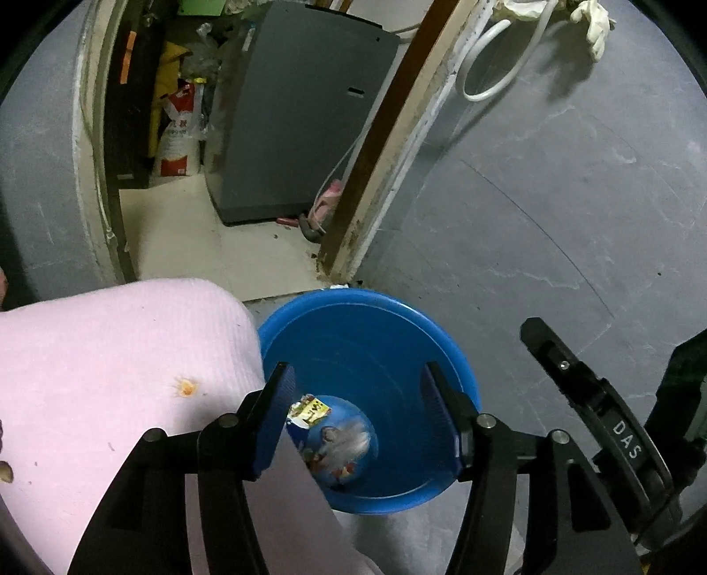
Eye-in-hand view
- How much distance separates the camera from the point at (x=332, y=387) in centimetres?
- approx. 49.7 centimetres
- From where this photo was taken, how far away is the point at (x=274, y=114) in centimetres?
- approx. 68.9 centimetres
- How far into the scene is the point at (x=441, y=208), counting from the camera in centimetres?
- approx. 69.5 centimetres
- Checking: how far is the point at (x=271, y=114) from my camera right now in centimetres?
- approx. 68.2 centimetres
- What distance separates the point at (x=271, y=114) from the point at (x=441, y=208) in centimetres?
- approx. 60.0 centimetres
